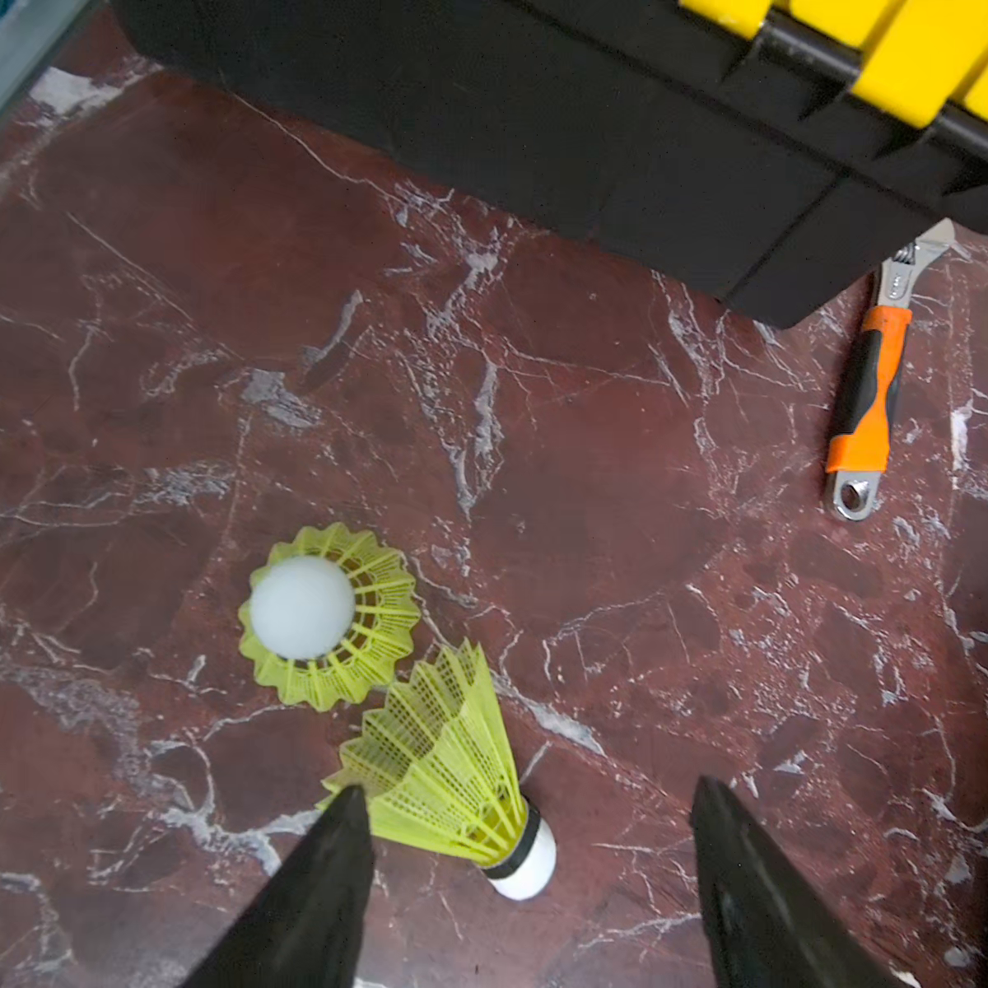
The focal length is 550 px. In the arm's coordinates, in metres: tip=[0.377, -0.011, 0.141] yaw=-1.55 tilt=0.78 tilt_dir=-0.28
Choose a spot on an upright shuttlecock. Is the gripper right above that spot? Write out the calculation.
Upright shuttlecock: at (330, 612)
Going straight down, the gripper lands at: (462, 740)
Gap right in the image ≈ -0.039 m
Gap up in the image ≈ 0.034 m
Image right, in the arm's axes = (cos(yaw), sin(yaw)) = (cos(-1.55), sin(-1.55)) = (0.021, -1.000)
Image up, in the arm's axes = (-sin(yaw), cos(yaw)) = (1.000, 0.021)
Move = gap right × image right + gap up × image up = -0.039 × (0.021, -1.000) + 0.034 × (1.000, 0.021) = (0.033, 0.040) m
Target = tip + move = (0.377, -0.011) + (0.033, 0.040) = (0.410, 0.029) m
Length of the move = √(0.033² + 0.040²) = 0.052 m
Lined up (within 0.02 m)? 0.052 ≥ 0.02, so no
